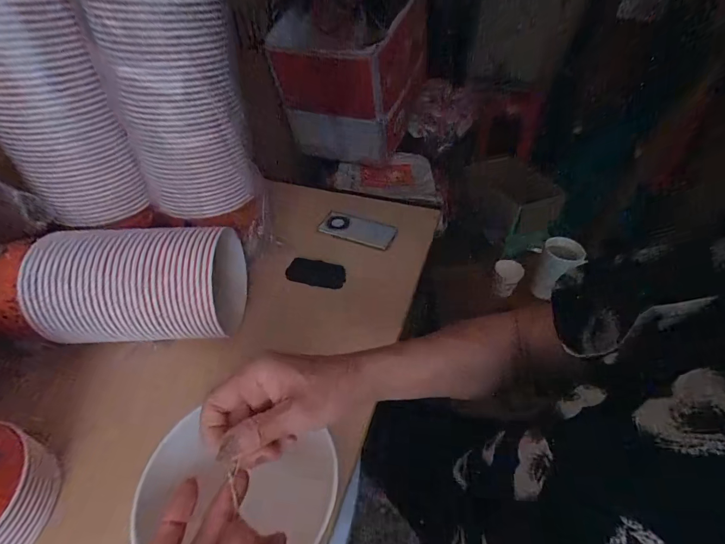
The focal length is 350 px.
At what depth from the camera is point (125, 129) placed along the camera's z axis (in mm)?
514

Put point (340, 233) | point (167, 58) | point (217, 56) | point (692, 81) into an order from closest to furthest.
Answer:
1. point (692, 81)
2. point (167, 58)
3. point (217, 56)
4. point (340, 233)

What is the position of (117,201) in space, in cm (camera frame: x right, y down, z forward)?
(-38.8, -11.1, 56.2)

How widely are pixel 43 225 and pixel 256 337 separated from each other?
347 mm

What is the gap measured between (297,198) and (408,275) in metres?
0.307

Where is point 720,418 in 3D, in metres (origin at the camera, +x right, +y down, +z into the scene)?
(0.174, 0.071, 0.172)

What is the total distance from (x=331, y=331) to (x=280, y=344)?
0.312ft

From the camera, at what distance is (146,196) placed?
1.909ft

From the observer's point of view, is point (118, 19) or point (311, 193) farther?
point (311, 193)

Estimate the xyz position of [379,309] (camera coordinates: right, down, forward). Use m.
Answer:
(0.033, 0.072, 0.674)

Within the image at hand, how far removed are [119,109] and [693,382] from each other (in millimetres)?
662

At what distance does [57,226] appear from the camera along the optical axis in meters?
0.520

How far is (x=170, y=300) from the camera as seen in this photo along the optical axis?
521 millimetres

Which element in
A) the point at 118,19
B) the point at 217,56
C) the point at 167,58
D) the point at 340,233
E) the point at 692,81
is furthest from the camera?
the point at 340,233

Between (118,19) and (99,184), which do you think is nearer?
(118,19)

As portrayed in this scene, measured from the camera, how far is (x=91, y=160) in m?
0.522

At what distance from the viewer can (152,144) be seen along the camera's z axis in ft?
1.737

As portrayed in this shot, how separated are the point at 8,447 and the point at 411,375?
15.96 inches

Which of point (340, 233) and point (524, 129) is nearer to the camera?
point (524, 129)

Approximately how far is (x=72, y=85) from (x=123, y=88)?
0.065 meters

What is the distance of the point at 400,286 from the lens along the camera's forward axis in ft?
2.221

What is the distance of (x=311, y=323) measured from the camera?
663 mm

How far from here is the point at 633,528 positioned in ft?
0.581
